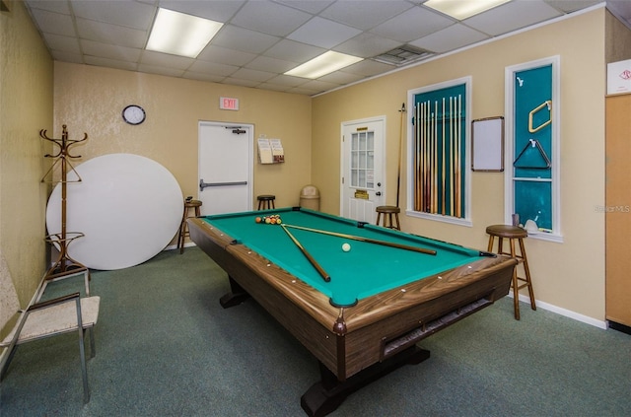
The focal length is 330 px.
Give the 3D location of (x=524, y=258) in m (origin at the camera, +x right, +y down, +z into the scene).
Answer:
(1.85, 0.45, 2.95)

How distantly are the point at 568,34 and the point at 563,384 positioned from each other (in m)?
2.70

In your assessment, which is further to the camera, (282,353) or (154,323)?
(154,323)

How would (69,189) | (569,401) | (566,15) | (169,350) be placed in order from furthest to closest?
(69,189), (566,15), (169,350), (569,401)

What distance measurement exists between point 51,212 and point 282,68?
3.27 m

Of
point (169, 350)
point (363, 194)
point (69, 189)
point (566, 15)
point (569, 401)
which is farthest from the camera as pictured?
point (363, 194)

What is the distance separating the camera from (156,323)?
271 centimetres

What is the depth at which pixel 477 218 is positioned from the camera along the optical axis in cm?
352

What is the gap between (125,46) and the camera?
3.63 m

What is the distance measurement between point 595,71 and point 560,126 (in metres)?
0.46

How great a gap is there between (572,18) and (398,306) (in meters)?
3.01

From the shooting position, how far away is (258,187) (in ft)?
19.0

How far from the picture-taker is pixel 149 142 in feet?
15.7

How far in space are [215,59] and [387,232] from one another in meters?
3.08

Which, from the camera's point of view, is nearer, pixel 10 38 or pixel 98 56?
pixel 10 38

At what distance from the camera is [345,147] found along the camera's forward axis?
5.44 meters

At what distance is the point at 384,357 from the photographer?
1346mm

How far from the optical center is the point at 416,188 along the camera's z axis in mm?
4188

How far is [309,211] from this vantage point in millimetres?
3781

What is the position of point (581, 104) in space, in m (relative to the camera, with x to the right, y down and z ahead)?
(2.17, -0.85, 2.71)

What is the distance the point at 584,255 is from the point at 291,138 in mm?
4581

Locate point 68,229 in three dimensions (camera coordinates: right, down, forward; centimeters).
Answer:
(-290, 24, 390)

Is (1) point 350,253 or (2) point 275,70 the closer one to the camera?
(1) point 350,253
